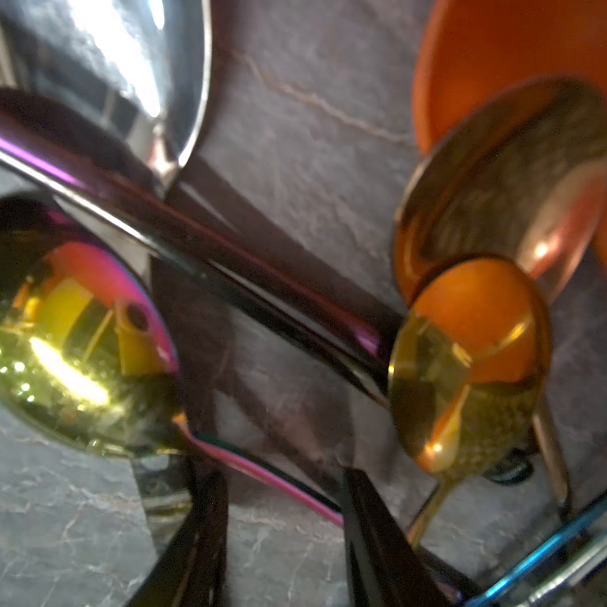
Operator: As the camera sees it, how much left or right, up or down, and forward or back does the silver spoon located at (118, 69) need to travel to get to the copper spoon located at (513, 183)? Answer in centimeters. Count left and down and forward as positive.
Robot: (-7.0, +1.7, +0.4)
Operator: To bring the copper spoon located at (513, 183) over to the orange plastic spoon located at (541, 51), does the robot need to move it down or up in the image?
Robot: up
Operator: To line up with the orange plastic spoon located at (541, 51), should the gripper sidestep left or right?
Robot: right
